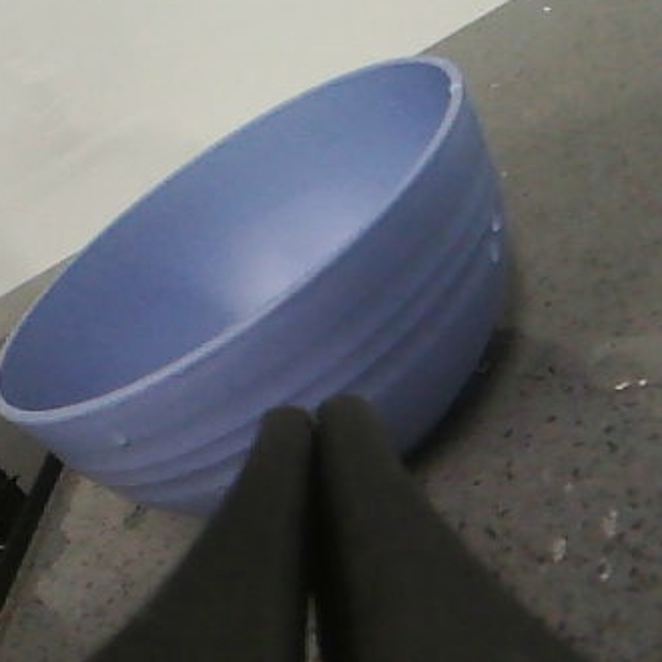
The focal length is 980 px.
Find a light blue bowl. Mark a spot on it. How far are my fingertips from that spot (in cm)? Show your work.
Where the fingertips would meet: at (324, 474), depth ≈ 11.7 cm
Light blue bowl: at (273, 259), depth ≈ 33.1 cm
Forward = object depth - fingertip depth = 33.1 - 11.7 = 21.4 cm
Right of the fingertips ≈ -1.6 cm
Down from the fingertips ≈ -1.4 cm
Straight-line distance = √(forward² + right² + down²) = √(21.4² + (-1.6)² + (-1.4)²) = 21.5 cm
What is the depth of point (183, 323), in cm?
32.6
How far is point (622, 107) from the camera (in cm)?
35.7
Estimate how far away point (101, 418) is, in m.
0.20
